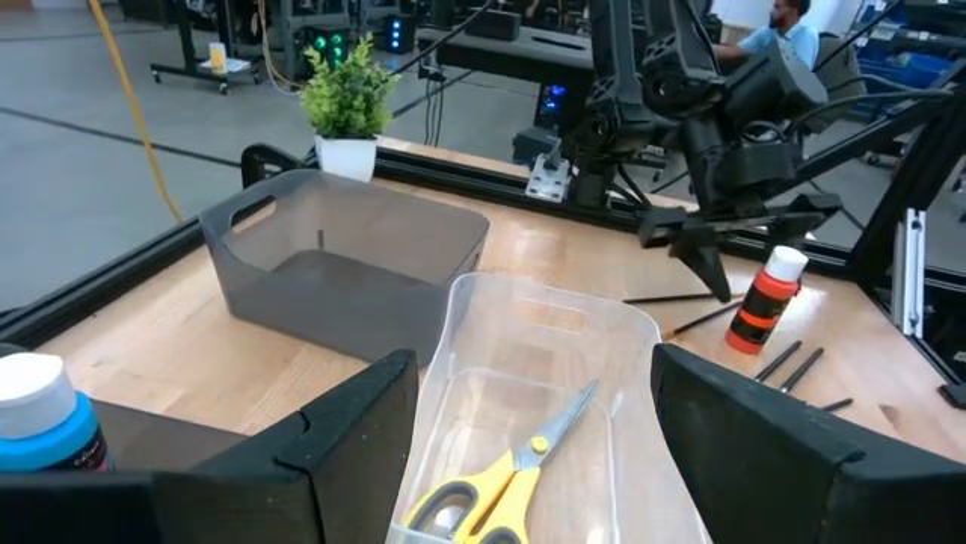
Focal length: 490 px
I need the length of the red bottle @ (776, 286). 10.3 centimeters
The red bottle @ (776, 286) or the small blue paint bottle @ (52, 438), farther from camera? the red bottle
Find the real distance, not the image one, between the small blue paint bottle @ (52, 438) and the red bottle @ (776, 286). 48.0 centimeters
